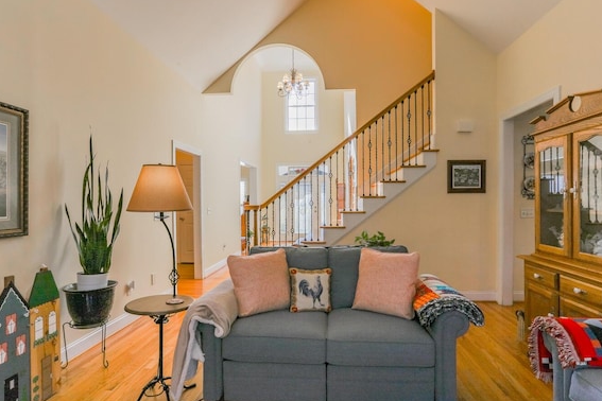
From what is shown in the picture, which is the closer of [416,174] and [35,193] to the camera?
[35,193]

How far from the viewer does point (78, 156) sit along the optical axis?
324cm

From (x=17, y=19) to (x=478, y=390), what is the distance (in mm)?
3923

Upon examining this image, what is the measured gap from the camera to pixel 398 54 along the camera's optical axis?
19.1 feet

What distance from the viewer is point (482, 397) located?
2488mm

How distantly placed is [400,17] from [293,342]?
5.15 metres

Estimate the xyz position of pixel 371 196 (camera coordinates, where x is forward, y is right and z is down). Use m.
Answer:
(4.91, 0.88, -0.05)

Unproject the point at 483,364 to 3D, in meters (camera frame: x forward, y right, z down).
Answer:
(2.98, 1.40, 1.26)

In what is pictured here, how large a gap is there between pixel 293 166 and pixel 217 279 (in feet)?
17.1

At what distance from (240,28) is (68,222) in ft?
10.7

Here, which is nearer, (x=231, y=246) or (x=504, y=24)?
(x=504, y=24)

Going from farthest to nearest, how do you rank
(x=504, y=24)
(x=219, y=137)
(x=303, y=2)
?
(x=219, y=137) → (x=303, y=2) → (x=504, y=24)

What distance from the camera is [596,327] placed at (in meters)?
1.92

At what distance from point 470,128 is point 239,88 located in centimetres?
530

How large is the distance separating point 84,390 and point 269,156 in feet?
28.3

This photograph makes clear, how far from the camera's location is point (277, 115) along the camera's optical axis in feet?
35.8

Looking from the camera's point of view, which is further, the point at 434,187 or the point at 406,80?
the point at 406,80

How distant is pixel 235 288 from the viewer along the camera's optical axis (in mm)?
2661

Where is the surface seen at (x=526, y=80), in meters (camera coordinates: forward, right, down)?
(4.10, 2.34, -1.25)

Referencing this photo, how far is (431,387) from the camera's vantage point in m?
2.24

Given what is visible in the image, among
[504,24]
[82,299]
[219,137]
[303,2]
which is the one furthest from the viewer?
[219,137]

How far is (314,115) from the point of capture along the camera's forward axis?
10.9 metres

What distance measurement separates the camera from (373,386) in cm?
226
